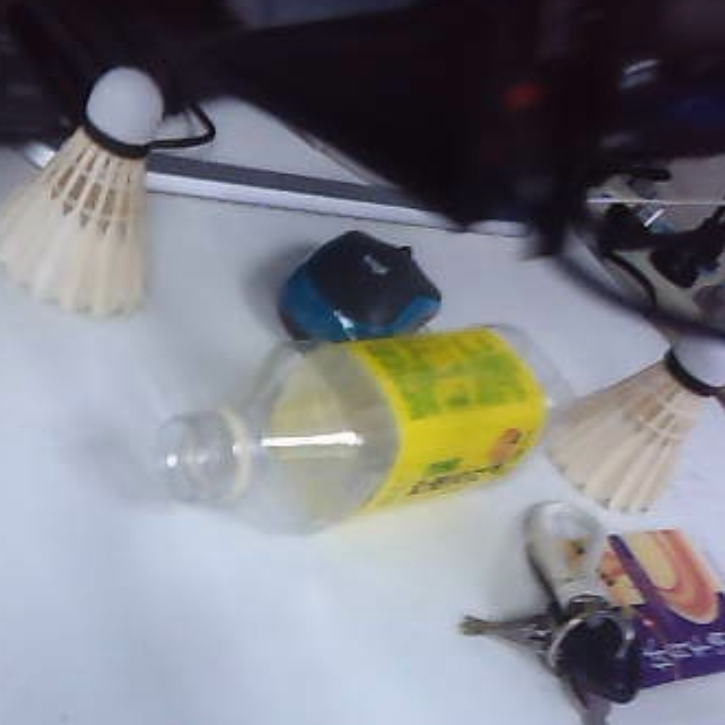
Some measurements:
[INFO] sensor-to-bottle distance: 33 cm
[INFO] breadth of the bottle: 6 cm
